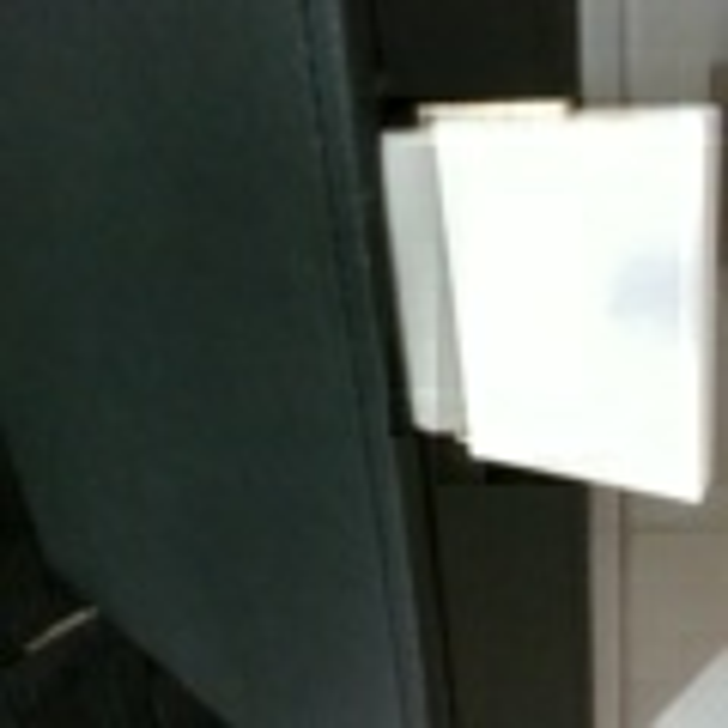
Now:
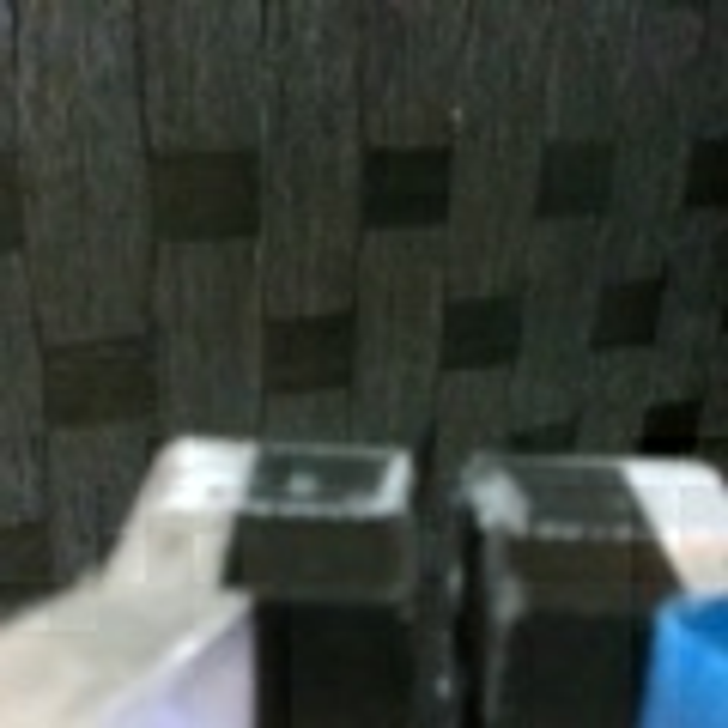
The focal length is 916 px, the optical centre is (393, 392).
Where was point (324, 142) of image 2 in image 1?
out of view
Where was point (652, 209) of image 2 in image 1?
out of view
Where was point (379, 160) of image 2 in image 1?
out of view
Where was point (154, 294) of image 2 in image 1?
out of view
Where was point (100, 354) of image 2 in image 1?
out of view
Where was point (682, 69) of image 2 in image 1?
out of view
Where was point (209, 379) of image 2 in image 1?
out of view
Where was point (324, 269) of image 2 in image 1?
out of view
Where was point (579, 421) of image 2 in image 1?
out of view
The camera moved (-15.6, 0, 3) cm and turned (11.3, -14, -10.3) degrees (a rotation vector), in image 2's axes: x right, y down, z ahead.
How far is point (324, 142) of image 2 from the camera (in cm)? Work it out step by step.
Match in image 1: out of view, so can't triangulate
Depth by eye: about 30.8 cm
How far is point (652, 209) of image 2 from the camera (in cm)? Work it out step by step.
Match in image 1: out of view, so can't triangulate
Depth by eye: about 37.7 cm
